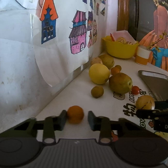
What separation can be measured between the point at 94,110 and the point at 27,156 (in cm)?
15.6

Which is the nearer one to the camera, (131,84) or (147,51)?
(131,84)

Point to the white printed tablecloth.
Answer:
(89,100)

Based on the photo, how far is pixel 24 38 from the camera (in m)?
0.10

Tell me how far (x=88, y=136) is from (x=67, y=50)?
0.17m

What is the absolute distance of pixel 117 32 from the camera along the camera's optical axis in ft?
1.45

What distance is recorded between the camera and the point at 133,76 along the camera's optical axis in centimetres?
33.1

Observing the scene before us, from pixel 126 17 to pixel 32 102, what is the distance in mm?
675

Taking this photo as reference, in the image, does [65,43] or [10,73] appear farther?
[65,43]

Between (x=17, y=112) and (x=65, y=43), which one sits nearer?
(x=17, y=112)

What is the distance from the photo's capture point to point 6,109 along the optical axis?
9.5 centimetres

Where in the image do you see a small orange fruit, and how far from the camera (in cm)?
(75, 114), 13.7 cm

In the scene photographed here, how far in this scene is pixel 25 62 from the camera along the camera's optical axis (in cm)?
11.4

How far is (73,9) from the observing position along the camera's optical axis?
0.16 meters

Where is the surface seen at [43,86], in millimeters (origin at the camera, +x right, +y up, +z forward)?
(-74, -4, 165)

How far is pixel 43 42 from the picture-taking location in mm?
134

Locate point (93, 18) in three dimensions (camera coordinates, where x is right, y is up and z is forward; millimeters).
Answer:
(37, 228, 276)

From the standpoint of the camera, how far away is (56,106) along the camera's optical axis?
18.1cm

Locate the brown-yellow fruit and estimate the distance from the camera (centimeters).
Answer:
(144, 102), 16.7 centimeters

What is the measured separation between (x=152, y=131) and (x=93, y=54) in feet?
1.13
